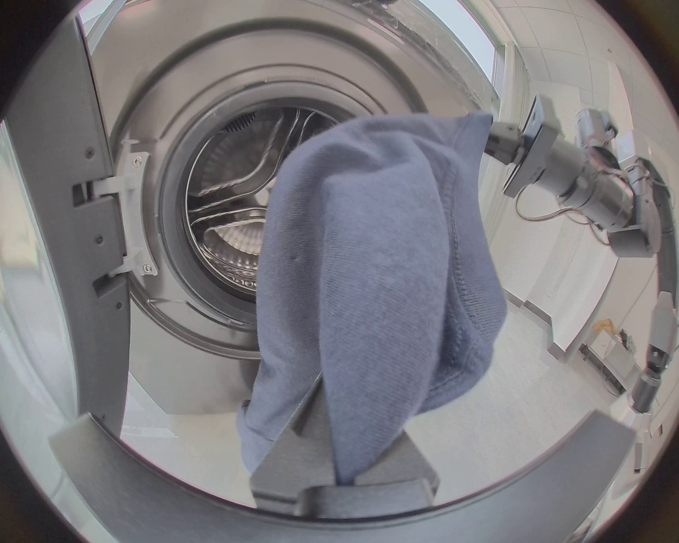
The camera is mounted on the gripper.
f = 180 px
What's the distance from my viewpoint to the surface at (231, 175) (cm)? About 36.6cm
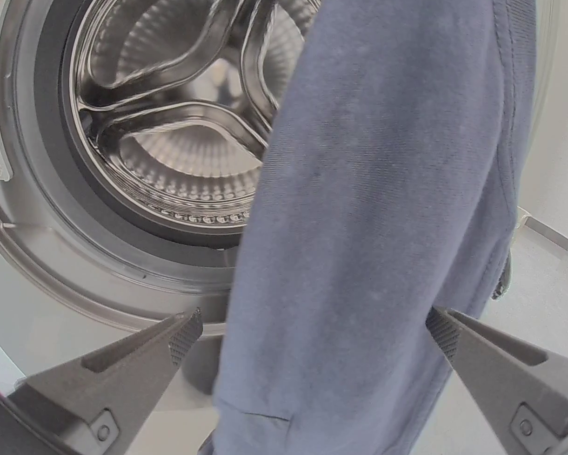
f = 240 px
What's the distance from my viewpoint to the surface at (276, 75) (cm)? About 39.1cm
